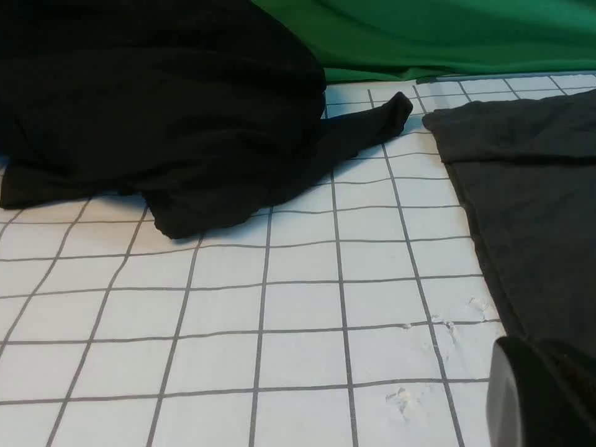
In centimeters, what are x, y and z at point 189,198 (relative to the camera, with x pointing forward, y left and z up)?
(36.7, 7.0, 1.6)

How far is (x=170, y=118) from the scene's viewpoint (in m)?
0.379

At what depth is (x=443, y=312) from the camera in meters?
0.315

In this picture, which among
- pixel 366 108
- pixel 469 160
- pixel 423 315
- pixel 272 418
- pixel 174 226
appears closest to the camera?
pixel 272 418

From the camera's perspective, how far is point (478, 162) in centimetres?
44.8

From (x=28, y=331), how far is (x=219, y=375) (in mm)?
121

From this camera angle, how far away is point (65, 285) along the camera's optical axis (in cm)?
36.0

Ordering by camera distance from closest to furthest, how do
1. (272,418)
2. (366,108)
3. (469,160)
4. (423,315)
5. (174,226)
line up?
(272,418), (423,315), (174,226), (469,160), (366,108)

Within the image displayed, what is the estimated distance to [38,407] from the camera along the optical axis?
28.3 cm

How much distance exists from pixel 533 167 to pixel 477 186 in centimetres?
5.3

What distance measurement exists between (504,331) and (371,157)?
0.699 ft

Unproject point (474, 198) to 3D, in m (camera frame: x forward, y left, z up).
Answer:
(0.407, -0.129, 0.019)

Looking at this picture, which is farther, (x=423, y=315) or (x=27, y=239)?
(x=27, y=239)

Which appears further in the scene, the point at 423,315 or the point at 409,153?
the point at 409,153

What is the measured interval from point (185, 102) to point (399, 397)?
24.0cm

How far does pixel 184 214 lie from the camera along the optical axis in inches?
14.78

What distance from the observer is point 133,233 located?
40.2 centimetres

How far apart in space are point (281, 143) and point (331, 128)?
0.095 m

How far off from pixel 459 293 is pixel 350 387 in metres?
0.095

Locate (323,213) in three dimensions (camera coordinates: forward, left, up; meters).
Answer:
(0.408, -0.018, 0.007)

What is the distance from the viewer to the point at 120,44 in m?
0.417

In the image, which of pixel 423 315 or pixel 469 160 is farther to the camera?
pixel 469 160

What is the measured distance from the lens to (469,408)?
0.262 m
